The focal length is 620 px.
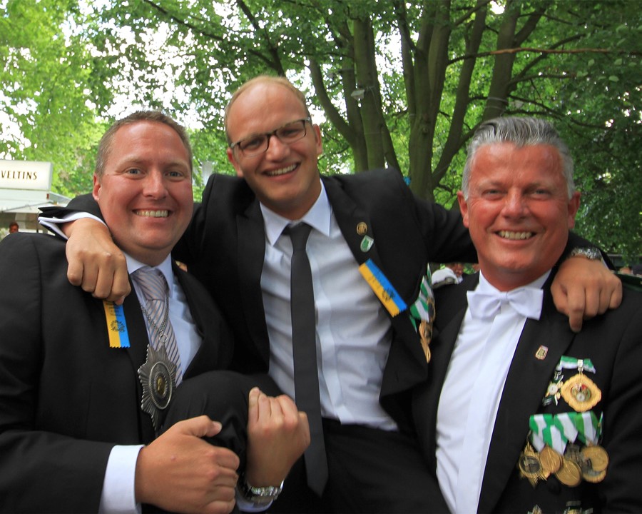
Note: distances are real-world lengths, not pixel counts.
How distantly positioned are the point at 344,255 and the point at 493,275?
77cm

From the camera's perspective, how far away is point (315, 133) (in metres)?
3.22

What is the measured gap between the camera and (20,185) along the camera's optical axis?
1199 cm

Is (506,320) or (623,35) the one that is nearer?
(506,320)

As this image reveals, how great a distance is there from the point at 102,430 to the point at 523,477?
1.46 metres

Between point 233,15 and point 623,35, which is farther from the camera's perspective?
point 233,15

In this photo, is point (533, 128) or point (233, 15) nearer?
point (533, 128)

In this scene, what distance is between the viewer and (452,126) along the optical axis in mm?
9609

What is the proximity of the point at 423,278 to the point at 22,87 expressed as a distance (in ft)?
50.6

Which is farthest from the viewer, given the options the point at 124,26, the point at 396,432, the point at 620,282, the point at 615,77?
the point at 124,26

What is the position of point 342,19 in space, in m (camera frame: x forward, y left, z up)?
(6.98, -0.24, 2.66)

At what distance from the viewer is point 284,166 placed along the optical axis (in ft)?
9.73

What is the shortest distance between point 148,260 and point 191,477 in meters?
1.00

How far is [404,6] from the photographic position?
6.91 m

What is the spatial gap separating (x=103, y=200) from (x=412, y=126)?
722 centimetres

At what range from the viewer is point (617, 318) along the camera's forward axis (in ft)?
7.04

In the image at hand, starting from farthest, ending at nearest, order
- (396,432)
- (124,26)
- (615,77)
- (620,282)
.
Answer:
1. (124,26)
2. (615,77)
3. (396,432)
4. (620,282)

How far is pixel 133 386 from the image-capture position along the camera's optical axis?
215 cm

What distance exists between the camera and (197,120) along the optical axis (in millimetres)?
9258

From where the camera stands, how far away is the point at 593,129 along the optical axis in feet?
29.2

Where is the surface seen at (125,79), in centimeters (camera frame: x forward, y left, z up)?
(823, 258, 234)

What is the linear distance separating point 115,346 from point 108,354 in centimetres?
3

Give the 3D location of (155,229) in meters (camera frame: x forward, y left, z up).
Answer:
(2.46, 0.65, 0.11)
